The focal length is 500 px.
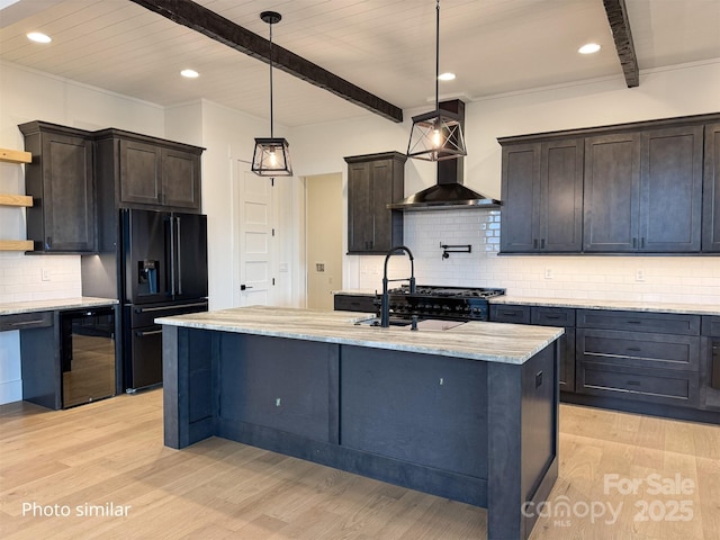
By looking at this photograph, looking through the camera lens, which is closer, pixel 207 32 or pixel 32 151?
pixel 207 32

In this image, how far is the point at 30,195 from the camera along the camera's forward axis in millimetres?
4422

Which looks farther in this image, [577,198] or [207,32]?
[577,198]

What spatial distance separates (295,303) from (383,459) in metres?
4.16

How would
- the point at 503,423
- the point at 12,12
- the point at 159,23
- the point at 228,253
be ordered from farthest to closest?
the point at 228,253, the point at 159,23, the point at 12,12, the point at 503,423

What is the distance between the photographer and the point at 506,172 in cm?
495

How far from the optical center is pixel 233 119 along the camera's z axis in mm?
5883

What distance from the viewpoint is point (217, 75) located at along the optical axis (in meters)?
4.74

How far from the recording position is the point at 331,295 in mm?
7484

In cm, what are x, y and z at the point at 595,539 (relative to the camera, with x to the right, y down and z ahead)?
(111, 127, 234)

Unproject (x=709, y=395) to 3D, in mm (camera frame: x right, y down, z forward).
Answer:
(2707, 972, 3854)

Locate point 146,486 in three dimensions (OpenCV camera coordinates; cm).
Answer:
(-122, 124, 285)

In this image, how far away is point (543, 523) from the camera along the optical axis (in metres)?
2.48

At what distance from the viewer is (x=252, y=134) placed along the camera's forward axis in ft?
20.2

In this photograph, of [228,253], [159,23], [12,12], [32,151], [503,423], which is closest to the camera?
[503,423]

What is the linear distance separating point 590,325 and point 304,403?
103 inches

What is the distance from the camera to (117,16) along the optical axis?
3533 mm

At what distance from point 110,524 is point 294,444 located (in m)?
1.11

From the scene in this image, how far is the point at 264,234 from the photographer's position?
6.38 metres

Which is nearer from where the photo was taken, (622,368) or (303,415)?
(303,415)

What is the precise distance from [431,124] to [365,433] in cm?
183

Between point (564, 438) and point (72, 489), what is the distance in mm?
3222

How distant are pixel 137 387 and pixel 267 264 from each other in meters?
2.26
